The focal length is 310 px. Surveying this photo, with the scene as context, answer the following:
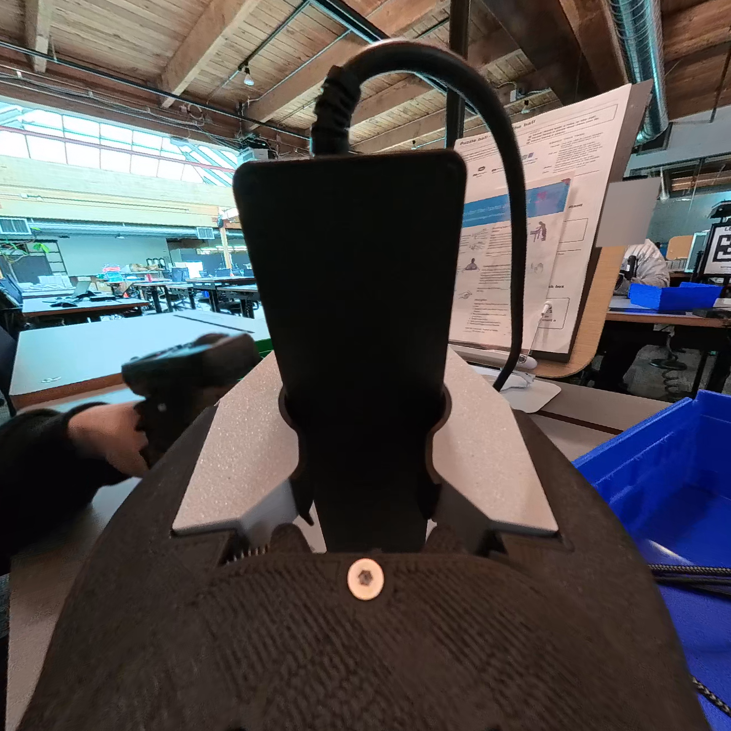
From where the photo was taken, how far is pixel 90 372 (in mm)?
727

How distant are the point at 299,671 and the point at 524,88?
21.207 feet

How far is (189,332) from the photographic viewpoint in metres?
1.18

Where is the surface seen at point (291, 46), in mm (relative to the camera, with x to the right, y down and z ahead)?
(-881, -3794, 3650)

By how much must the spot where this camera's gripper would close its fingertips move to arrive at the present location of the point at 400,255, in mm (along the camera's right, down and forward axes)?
(8, -10, -83)

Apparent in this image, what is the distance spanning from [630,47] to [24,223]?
777.4 cm

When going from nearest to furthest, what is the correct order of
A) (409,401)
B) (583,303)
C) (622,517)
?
(409,401) → (622,517) → (583,303)

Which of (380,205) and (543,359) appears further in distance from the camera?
(543,359)

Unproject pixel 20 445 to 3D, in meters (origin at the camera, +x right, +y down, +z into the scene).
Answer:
(-0.289, 0.067, 0.257)

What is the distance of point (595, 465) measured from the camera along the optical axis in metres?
0.22

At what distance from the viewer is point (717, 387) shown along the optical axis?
57.08 inches

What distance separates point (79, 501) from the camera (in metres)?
0.29

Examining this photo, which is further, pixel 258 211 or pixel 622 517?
pixel 622 517

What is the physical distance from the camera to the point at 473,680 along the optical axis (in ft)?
0.13

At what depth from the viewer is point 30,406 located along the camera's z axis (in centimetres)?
61.1

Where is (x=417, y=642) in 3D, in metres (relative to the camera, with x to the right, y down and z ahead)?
(0.007, 0.039, 0.043)

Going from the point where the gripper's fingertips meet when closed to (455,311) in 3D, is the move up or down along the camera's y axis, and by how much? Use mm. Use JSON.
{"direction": "up", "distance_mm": 79}

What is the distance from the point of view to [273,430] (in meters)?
0.08

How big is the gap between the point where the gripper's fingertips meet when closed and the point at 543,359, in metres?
0.38

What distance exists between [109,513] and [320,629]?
0.40m

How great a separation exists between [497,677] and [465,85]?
0.352 ft

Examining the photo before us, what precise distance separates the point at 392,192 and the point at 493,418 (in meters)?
0.06

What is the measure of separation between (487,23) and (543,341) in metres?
4.93

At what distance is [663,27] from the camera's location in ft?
11.25

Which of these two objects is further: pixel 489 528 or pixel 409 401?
pixel 409 401

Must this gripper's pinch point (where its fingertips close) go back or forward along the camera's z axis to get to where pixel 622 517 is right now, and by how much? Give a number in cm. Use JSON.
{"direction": "forward", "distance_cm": 10.5}

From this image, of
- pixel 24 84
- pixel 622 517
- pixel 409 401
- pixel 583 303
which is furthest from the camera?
pixel 24 84
